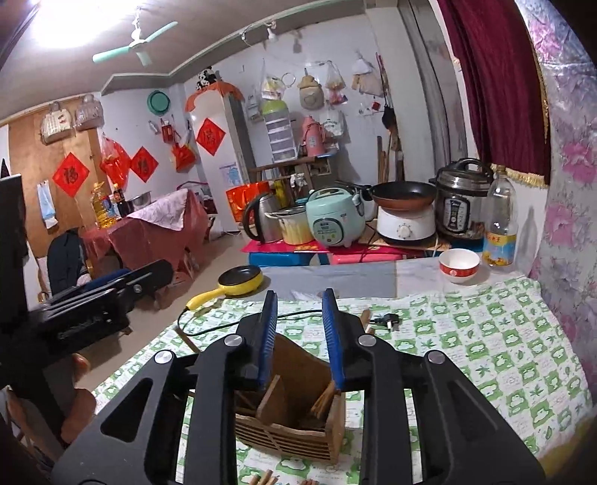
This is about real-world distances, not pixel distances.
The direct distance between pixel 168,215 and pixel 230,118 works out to 1.27 m.
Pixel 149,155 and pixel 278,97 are 1.67 m apart.
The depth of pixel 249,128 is 2.38 m.
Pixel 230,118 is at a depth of 2.12 m.
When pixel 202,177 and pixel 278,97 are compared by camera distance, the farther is pixel 202,177.
